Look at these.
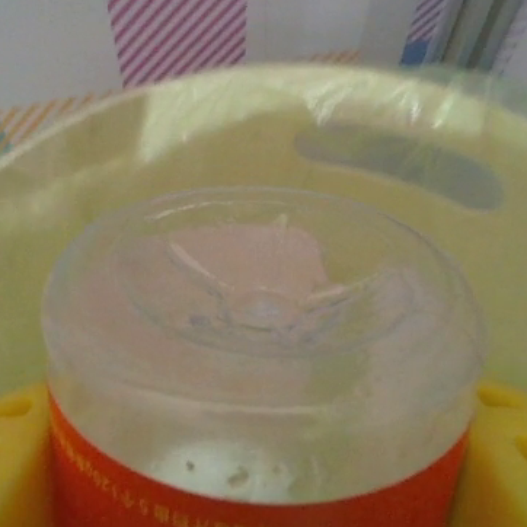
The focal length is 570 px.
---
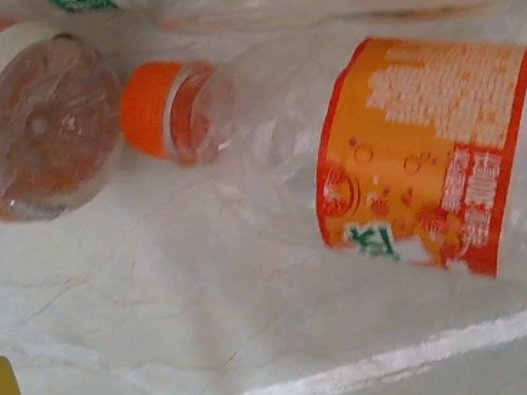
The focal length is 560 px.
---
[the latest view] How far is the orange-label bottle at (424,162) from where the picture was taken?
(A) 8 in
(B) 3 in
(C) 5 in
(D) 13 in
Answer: C
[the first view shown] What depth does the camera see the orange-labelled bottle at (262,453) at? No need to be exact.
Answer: 2 in
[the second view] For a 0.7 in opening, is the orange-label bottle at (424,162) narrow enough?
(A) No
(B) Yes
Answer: A
